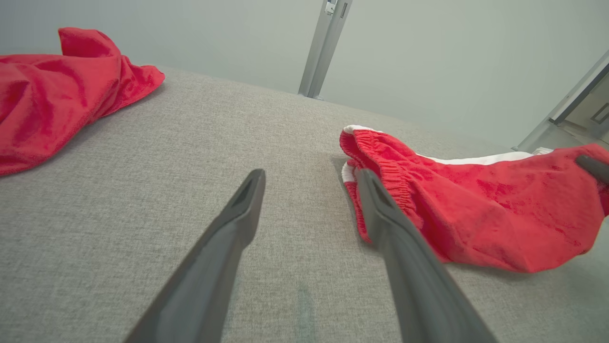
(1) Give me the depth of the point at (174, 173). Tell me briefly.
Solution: About 187 mm.
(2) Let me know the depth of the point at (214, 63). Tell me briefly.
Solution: It's 627 mm away.
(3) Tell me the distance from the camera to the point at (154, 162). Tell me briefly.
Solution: I'd estimate 189 mm.
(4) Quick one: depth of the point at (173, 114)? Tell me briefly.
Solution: Depth: 243 mm.
